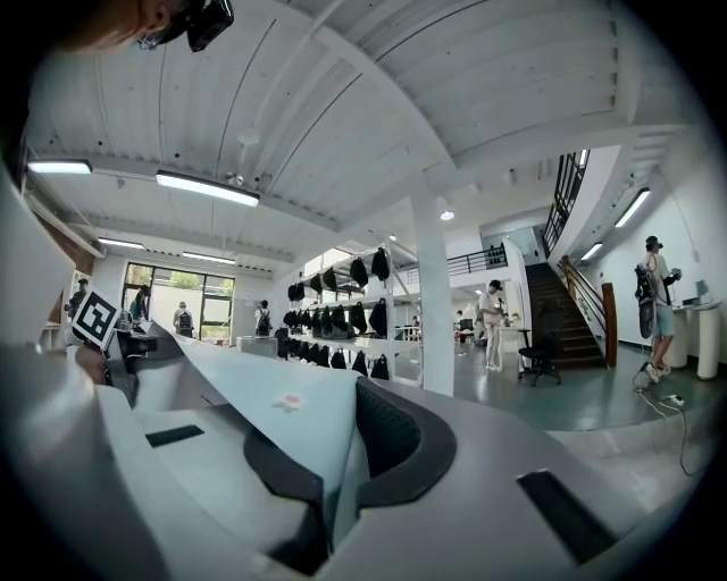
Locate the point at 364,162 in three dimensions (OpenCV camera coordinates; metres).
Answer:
(0.037, -1.392, 1.589)

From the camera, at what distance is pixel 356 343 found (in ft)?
5.32

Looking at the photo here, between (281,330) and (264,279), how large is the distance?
9.238 feet

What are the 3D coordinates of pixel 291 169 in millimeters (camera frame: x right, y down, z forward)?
(-776, -1381, 1615)

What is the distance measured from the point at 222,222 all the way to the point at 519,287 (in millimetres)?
5375

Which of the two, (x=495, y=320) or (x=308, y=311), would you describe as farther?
(x=495, y=320)

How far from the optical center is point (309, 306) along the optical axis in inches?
83.82

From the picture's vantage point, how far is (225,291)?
4345 millimetres

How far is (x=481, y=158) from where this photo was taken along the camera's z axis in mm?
1196

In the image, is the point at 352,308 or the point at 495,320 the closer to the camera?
the point at 352,308

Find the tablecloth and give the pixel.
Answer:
(261, 397)

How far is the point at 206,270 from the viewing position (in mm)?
3876

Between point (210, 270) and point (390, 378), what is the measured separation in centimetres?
539.5

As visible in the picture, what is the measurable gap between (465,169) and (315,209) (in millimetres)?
2005

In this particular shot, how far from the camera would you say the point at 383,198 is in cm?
205.0

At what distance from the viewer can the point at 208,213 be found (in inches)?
83.48

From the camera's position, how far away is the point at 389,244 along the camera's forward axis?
133.0 centimetres

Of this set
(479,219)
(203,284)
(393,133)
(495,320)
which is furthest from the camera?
(479,219)
